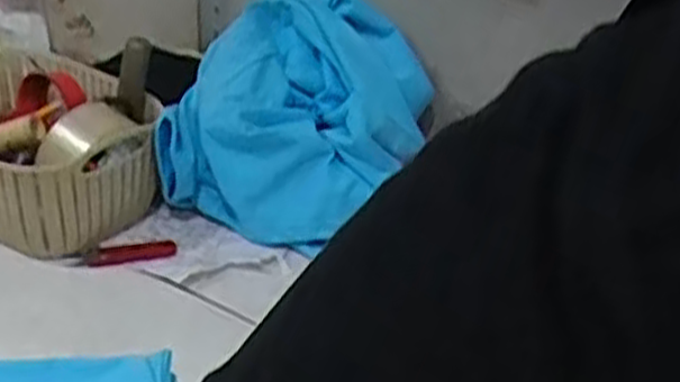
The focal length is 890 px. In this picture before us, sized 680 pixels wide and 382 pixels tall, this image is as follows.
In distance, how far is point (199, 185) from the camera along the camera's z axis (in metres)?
0.854

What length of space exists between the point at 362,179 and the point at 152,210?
0.711 ft

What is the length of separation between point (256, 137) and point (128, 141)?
126mm

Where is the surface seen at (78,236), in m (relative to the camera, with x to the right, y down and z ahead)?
(-0.240, 0.042, 0.805)

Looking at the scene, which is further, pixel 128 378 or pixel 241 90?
pixel 241 90

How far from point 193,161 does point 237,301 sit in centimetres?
15.3

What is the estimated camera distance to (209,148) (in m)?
0.834

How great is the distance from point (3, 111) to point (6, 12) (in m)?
0.216

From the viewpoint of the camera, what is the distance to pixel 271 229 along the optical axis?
840 millimetres

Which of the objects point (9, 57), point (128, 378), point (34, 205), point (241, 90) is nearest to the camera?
point (128, 378)

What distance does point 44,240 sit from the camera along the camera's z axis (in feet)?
2.604

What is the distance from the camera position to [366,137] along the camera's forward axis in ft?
2.707

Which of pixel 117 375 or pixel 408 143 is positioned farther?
pixel 408 143

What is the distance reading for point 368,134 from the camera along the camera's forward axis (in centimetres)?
82.5

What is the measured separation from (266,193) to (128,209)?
14.5cm

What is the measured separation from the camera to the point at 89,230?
814 millimetres

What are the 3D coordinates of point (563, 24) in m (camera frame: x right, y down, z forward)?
(0.196, -0.146, 0.785)

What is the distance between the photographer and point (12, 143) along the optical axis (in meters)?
0.828

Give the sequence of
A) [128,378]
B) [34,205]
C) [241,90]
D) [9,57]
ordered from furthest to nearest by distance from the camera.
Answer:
1. [9,57]
2. [241,90]
3. [34,205]
4. [128,378]

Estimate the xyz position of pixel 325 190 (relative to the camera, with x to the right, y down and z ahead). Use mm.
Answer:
(-14, 0, 831)

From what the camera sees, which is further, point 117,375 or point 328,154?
point 328,154

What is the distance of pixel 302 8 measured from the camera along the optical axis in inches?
35.52

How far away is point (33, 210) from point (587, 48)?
0.648 meters
